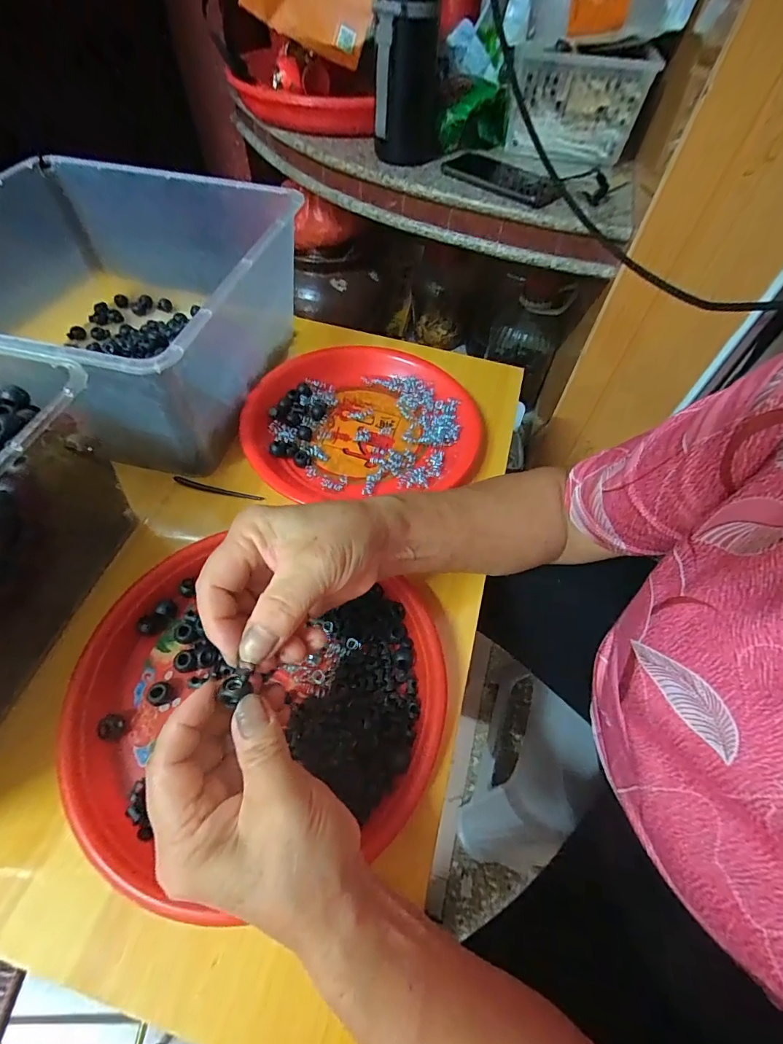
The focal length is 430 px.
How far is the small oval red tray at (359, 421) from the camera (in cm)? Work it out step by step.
Edges: (238, 435), (478, 409)
Real span across the view ≈ 24.5 cm
Span in pixels = √((478 − 238)² + (435 − 409)²) = 241 px
Depth = focal length × real span ÷ span in pixels = 430 × 24.5 ÷ 241 = 43.7 cm
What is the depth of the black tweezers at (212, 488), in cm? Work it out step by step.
Edges: (172, 478), (262, 501)
Real span across the view ≈ 8.4 cm
Span in pixels = √((262 − 172)² + (501 − 478)²) = 93 px
Depth = focal length × real span ÷ span in pixels = 430 × 8.4 ÷ 93 = 38.8 cm
